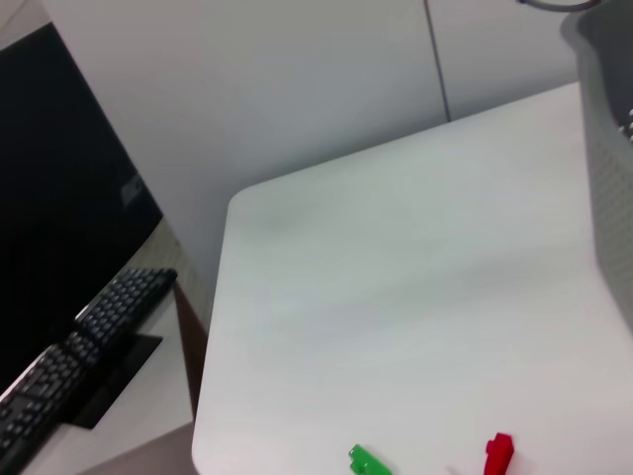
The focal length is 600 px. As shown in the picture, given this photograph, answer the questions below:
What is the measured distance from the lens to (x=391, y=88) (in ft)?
2.362

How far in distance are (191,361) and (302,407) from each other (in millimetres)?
471

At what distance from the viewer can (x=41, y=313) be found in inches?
31.68

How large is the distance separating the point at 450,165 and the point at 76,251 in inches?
21.00

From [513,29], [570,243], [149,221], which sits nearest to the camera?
[570,243]

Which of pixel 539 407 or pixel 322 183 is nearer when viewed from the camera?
pixel 539 407

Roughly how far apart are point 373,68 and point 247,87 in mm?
150

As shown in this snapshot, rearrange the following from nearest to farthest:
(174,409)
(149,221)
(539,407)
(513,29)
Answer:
(539,407) → (513,29) → (174,409) → (149,221)

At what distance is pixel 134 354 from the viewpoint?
903 millimetres

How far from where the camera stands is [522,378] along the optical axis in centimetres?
41.4

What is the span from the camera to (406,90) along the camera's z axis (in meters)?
0.722

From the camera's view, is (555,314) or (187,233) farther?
(187,233)

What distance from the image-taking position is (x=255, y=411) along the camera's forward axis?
18.58 inches

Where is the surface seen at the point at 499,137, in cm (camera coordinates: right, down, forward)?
(19.4, -11.4, 65.8)

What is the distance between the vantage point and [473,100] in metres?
0.731

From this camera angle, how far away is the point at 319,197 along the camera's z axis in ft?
2.256

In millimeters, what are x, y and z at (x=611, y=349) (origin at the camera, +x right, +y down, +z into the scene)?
(195, 73, 408)

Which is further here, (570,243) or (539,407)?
(570,243)

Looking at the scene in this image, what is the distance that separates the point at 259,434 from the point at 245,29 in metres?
0.444

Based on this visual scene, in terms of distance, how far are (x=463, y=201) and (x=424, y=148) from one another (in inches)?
4.88

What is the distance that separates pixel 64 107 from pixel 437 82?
49.2cm

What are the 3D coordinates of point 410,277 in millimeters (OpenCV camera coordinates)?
(78, 32, 530)

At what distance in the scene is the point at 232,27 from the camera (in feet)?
2.207
